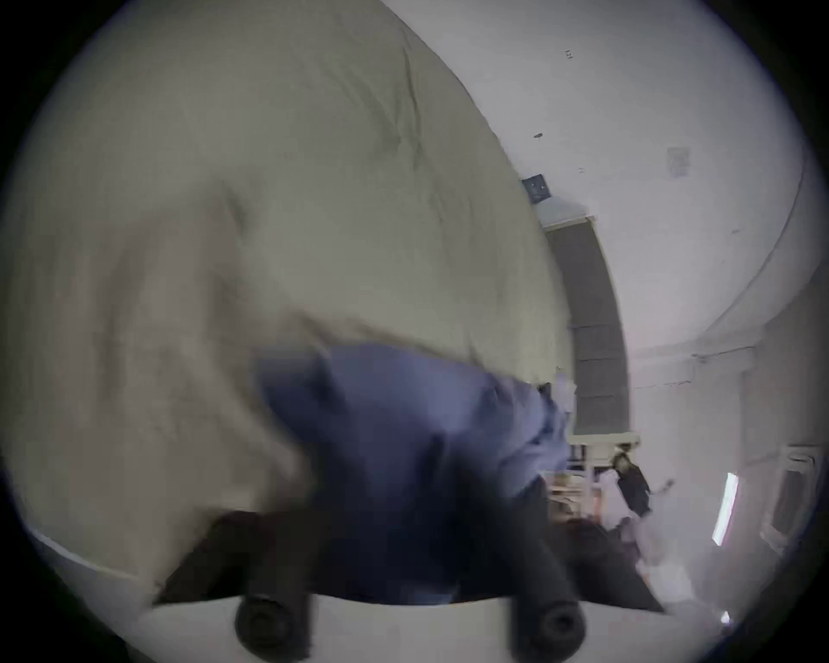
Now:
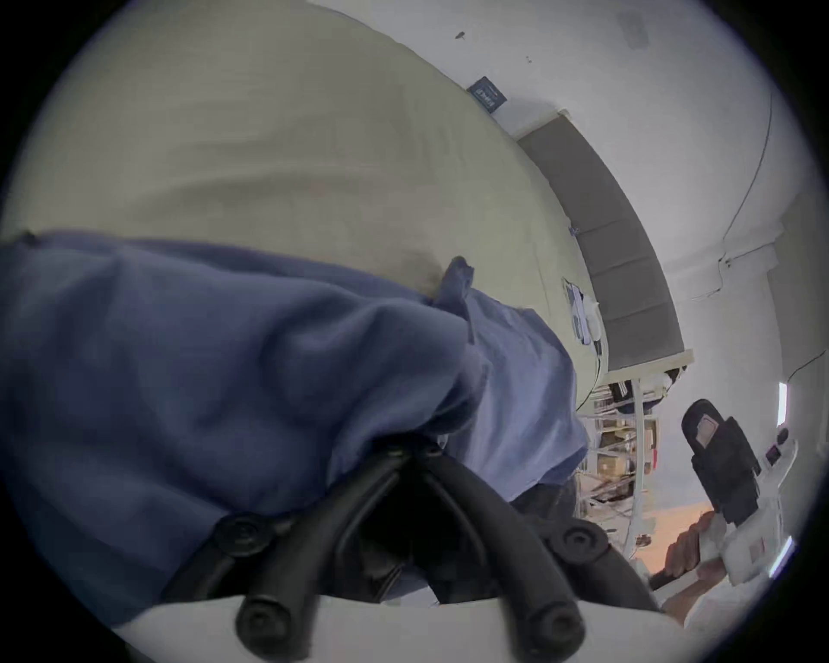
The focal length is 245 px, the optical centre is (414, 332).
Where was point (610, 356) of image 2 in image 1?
[576, 424]
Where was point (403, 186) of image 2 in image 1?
[518, 336]
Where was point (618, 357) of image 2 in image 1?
[580, 426]
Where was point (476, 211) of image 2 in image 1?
[532, 338]
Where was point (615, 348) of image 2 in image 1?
[580, 419]
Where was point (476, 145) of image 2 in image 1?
[534, 272]
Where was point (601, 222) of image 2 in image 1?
[594, 323]
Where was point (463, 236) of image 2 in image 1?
[527, 358]
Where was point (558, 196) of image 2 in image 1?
[567, 293]
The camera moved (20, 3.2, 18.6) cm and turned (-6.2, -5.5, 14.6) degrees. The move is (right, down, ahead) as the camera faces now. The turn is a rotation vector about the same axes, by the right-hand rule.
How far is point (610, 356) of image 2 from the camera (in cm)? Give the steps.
Match in image 1: (576, 424)
Lens distortion: too large to triangulate
Estimated depth ≈ 62.8 cm
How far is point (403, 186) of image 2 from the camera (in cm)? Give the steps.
Match in image 1: (518, 336)
Lens distortion: too large to triangulate
Estimated depth ≈ 16.5 cm
